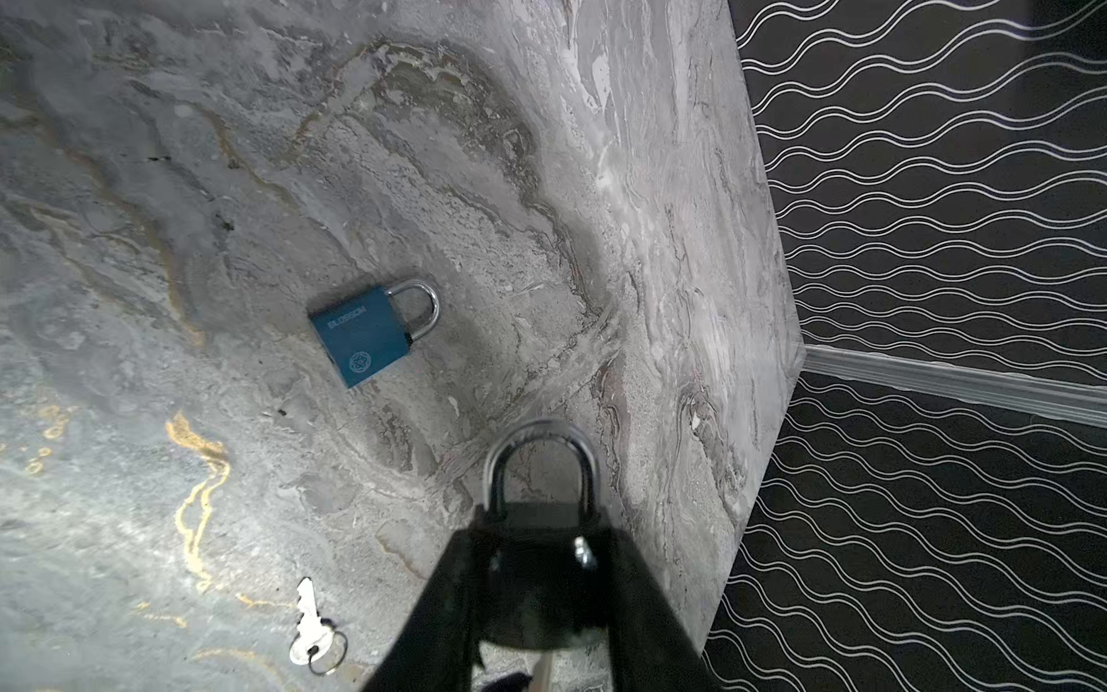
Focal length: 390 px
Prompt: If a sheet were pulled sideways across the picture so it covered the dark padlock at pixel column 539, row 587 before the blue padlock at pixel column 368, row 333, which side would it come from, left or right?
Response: right

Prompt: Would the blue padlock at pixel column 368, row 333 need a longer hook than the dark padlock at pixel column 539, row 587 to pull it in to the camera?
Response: yes

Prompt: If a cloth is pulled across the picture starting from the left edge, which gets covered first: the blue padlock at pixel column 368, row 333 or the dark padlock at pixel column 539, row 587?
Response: the blue padlock

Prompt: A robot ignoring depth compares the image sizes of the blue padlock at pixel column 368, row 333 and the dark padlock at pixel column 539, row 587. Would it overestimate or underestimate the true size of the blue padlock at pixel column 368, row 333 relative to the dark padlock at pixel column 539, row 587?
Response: underestimate

